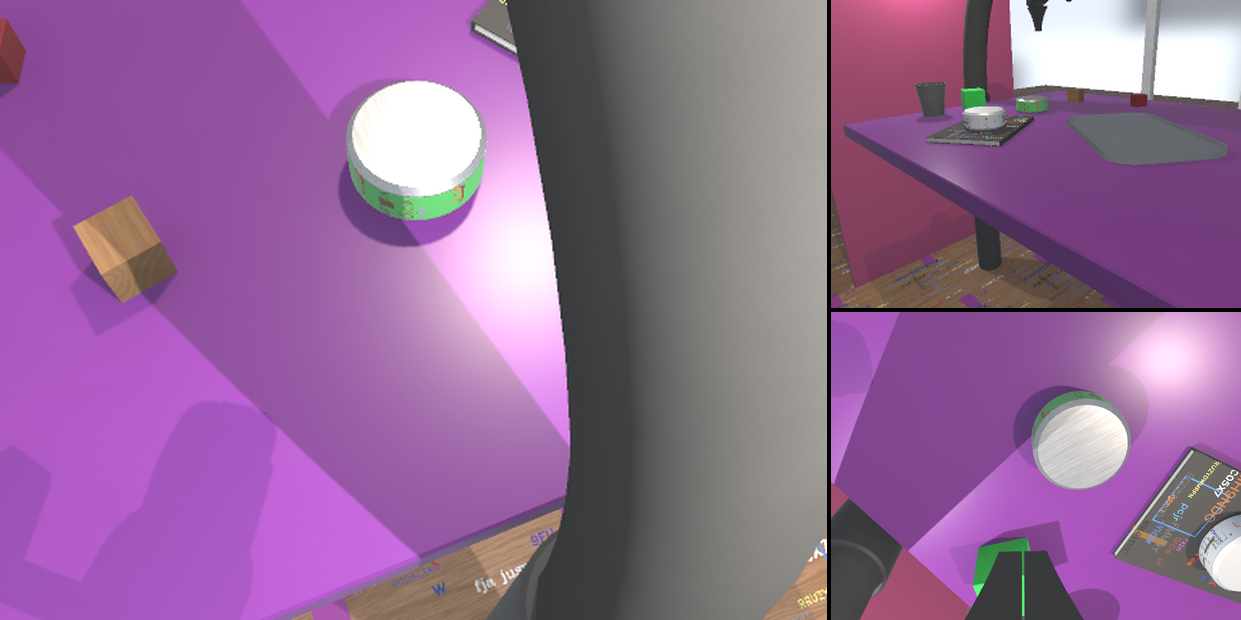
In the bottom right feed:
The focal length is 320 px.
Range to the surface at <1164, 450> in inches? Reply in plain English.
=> 12.3 in.
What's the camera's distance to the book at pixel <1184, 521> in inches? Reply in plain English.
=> It's roughly 13.5 in from the lens.
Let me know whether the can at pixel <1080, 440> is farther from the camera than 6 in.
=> Yes.
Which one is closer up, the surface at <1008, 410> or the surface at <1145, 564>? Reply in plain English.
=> The surface at <1008, 410> is closer.
